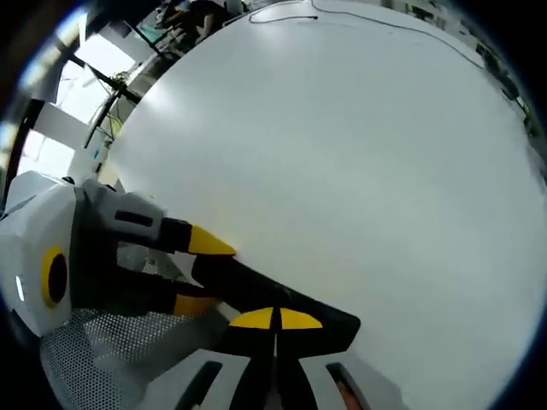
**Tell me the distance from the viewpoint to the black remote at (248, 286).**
roughly 129 millimetres

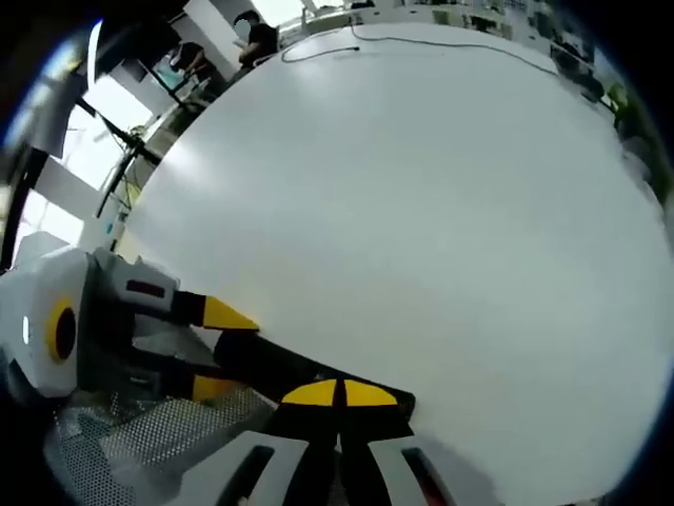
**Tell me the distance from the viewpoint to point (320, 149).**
roughly 212 millimetres

